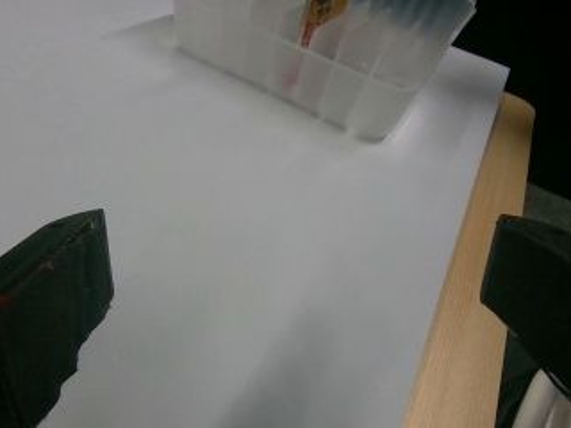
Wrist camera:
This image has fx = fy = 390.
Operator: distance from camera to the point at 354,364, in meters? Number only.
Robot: 0.179
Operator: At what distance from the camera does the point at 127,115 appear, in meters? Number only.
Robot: 0.265
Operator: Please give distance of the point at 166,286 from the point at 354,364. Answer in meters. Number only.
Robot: 0.095
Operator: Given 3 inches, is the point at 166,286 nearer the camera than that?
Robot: no
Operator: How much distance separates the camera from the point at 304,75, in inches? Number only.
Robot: 11.7
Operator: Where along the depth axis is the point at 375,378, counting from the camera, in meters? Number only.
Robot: 0.177
